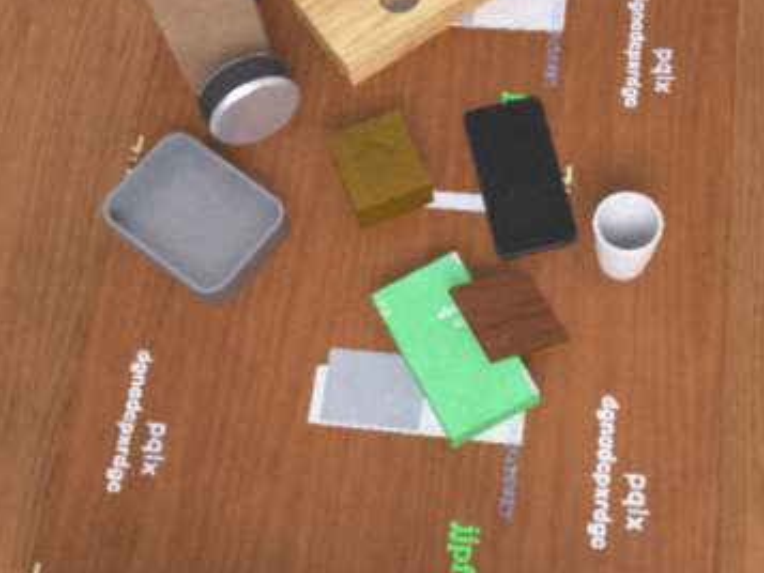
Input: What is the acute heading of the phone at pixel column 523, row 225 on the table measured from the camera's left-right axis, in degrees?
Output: 79
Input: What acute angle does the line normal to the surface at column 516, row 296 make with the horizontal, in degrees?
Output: 59
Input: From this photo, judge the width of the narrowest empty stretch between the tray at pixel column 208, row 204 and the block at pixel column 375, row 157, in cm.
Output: 5.5
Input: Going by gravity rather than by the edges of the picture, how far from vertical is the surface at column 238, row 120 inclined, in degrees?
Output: 0
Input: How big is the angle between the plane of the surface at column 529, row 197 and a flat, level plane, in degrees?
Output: 0
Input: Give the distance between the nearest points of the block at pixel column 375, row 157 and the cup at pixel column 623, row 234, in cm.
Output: 14.2
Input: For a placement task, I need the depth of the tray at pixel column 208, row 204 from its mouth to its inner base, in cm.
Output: 2.7
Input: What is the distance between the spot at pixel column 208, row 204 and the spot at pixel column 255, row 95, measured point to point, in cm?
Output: 10.9
